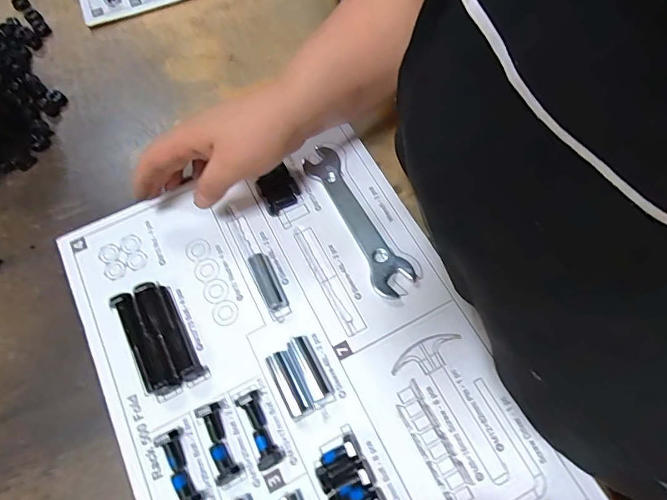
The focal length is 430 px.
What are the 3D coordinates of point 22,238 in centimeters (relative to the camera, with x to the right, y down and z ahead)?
(-27.5, -1.0, 38.2)

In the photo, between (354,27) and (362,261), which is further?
(362,261)

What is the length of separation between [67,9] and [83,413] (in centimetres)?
45.7

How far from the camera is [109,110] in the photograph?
0.434 metres

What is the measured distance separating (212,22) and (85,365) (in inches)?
14.79

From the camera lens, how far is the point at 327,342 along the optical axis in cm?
33.4

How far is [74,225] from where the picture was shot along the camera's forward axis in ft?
1.259

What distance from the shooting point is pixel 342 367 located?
327 mm

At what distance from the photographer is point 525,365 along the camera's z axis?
0.203 m

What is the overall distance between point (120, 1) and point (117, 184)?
24.6cm

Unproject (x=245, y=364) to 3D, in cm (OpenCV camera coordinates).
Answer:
(-6.8, 8.8, 33.1)

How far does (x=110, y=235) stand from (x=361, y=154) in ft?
0.768

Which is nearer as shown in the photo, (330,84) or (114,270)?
(330,84)

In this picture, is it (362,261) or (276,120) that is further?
(362,261)

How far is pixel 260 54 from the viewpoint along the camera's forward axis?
463 mm

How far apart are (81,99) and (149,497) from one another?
1.248 feet

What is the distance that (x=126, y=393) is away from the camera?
1.063ft

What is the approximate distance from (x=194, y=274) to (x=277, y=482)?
0.173 meters

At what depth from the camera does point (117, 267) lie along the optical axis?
1.192 ft

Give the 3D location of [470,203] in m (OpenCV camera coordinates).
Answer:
(0.065, -0.022, 0.204)

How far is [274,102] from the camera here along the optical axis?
0.314m
